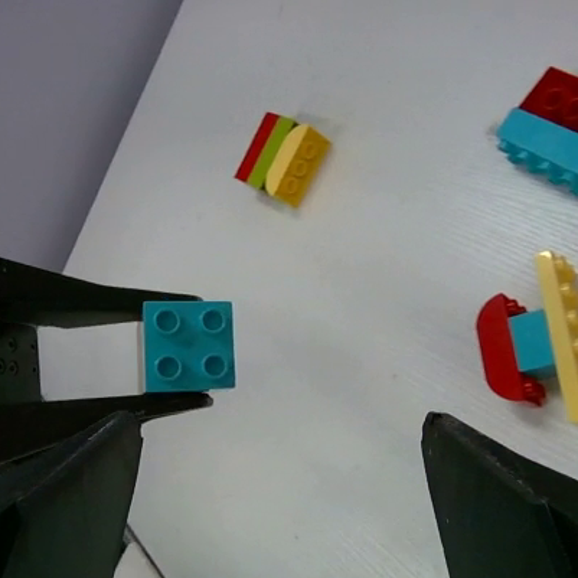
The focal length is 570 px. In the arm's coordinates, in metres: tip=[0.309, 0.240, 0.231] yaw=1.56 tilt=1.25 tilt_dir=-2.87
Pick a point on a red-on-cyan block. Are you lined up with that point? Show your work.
Red-on-cyan block: pixel (564, 100)
Where the gripper would land, going straight down: (543, 471)
Error right in the picture: about 0.046 m
Error up in the picture: about 0.210 m
Picture right, in the arm's axes = (cos(yaw), sin(yaw)) = (cos(1.56), sin(1.56)) = (0.011, 1.000)
Picture up, in the arm's axes = (-sin(yaw), cos(yaw)) = (-1.000, 0.011)
Move = error right * picture right + error up * picture up = 0.046 * (0.011, 1.000) + 0.210 * (-1.000, 0.011) = (-0.209, 0.048) m
Goal = tip + move = (0.309, 0.240) + (-0.209, 0.048) = (0.100, 0.288) m
Length of the move = sqrt((-0.209)^2 + 0.048^2) = 0.214 m
Lined up (within 0.02 m)? 0.214 >= 0.02, so no
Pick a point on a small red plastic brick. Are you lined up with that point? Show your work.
Small red plastic brick: pixel (512, 385)
Where the gripper would land, going straight down: (543, 471)
Error right in the picture: about -0.002 m
Error up in the picture: about 0.044 m
Picture right, in the arm's axes = (cos(yaw), sin(yaw)) = (cos(1.56), sin(1.56)) = (0.011, 1.000)
Picture up, in the arm's axes = (-sin(yaw), cos(yaw)) = (-1.000, 0.011)
Move = error right * picture right + error up * picture up = -0.002 * (0.011, 1.000) + 0.044 * (-1.000, 0.011) = (-0.044, -0.002) m
Goal = tip + move = (0.309, 0.240) + (-0.044, -0.002) = (0.265, 0.238) m
Length of the move = sqrt((-0.044)^2 + (-0.002)^2) = 0.044 m
Lined up (within 0.02 m)? 0.044 >= 0.02, so no
